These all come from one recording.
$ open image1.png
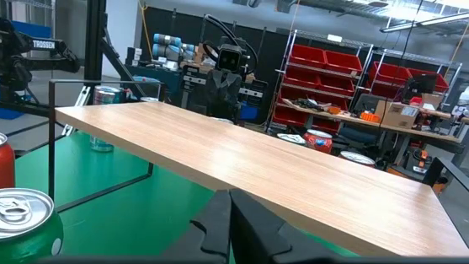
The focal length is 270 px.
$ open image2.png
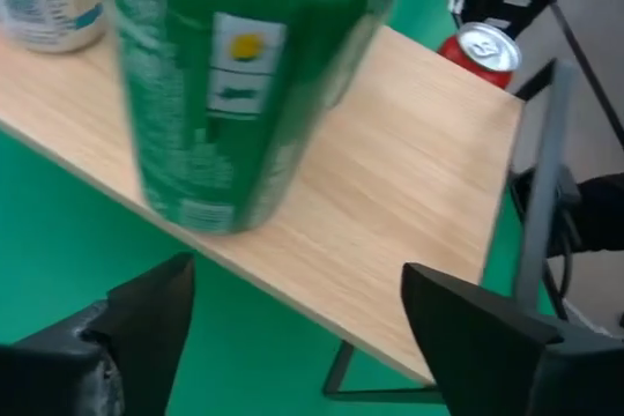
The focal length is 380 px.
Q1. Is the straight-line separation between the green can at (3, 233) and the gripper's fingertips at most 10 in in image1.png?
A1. Yes

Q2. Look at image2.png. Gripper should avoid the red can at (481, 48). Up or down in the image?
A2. Down

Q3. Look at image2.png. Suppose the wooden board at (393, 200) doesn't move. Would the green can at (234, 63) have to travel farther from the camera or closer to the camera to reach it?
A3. Farther

